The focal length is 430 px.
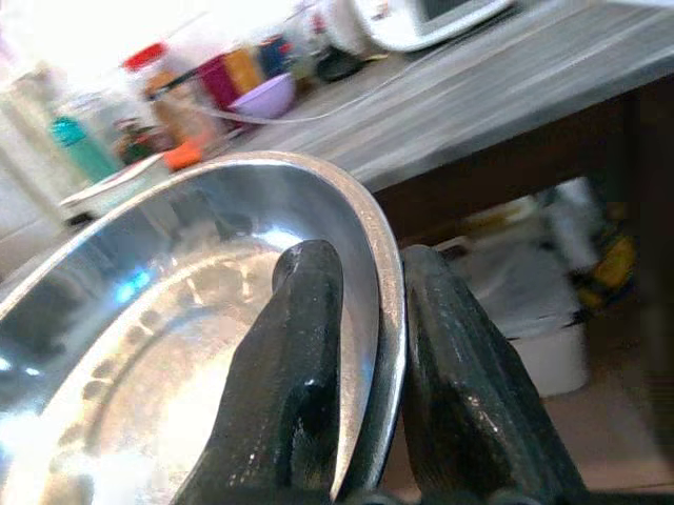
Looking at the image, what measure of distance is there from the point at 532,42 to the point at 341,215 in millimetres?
478

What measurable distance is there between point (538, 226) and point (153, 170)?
0.808 m

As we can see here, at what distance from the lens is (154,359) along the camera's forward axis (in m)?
0.166

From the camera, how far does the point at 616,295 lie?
0.909 metres

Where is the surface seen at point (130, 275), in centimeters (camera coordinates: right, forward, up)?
(-9.0, 18.3, -1.2)

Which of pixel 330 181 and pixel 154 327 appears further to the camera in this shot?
pixel 154 327

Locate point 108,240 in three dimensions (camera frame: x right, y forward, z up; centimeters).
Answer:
(-9.6, 17.7, 0.3)

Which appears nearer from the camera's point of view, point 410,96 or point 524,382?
point 524,382

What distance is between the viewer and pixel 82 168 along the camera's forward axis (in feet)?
3.268

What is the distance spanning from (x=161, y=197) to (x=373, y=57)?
2.746 ft

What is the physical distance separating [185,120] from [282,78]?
0.751 ft

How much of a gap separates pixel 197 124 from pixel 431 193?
565 millimetres

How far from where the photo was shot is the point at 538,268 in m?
0.858

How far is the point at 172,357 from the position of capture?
163mm

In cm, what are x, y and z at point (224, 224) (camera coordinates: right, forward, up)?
(-4.7, 17.6, 0.9)

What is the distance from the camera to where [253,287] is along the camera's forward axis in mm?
164

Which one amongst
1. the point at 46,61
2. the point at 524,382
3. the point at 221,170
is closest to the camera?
the point at 524,382

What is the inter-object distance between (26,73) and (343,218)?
131.0 cm

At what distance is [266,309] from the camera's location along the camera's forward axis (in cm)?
7.6

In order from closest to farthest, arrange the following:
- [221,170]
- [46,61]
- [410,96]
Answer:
[221,170] → [410,96] → [46,61]

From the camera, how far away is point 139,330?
0.176 meters

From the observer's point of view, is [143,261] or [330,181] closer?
[330,181]

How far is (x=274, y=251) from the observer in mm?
168
